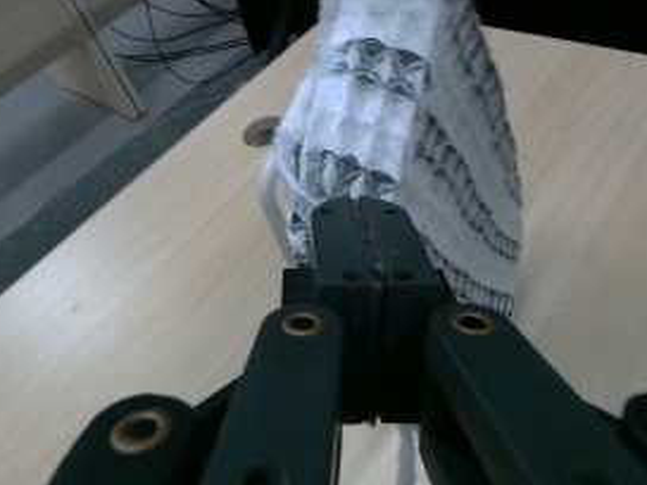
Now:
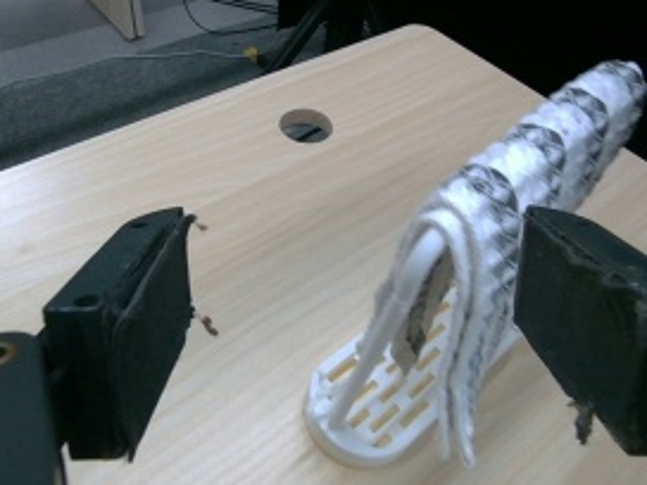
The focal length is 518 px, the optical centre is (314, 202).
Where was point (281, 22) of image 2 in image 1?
[256, 48]
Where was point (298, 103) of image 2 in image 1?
[255, 115]
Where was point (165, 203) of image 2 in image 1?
[170, 234]
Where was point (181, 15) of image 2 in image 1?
[171, 79]
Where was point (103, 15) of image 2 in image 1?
[106, 107]
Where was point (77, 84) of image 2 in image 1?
[105, 174]
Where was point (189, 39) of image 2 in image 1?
[185, 97]
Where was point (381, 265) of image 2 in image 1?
hidden
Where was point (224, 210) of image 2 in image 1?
[216, 222]
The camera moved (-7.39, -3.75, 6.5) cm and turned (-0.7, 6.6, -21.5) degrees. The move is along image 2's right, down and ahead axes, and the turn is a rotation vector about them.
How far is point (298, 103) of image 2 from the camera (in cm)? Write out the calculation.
Match in image 1: (255, 115)
Lens distortion: small
Without the rotation = (255, 115) rotated by (0.7, -6.6, 21.5) degrees = (233, 80)
Parallax in x = 233 − 298 = -65 px
Pixels from centre = 233 − 314 = -81 px
Depth = (focal length × move right − pixels from centre × move ahead) / parallax = (518 × (-7.39) − (-81) × 6.5) / (-65) = (-3828.02 − (-526.5)) / (-65) = -3301.52 / (-65) = 50.8 cm
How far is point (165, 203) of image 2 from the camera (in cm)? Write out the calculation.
Match in image 1: (170, 234)
Lens distortion: small
Without the rotation = (170, 234) rotated by (0.7, -6.6, 21.5) degrees = (104, 160)
Parallax in x = 104 − 165 = -61 px
Pixels from centre = 104 − 314 = -210 px
Depth = (focal length × move right − pixels from centre × move ahead) / parallax = (518 × (-7.39) − (-210) × 6.5) / (-61) = (-3828.02 − (-1365)) / (-61) = -2463.02 / (-61) = 40.4 cm
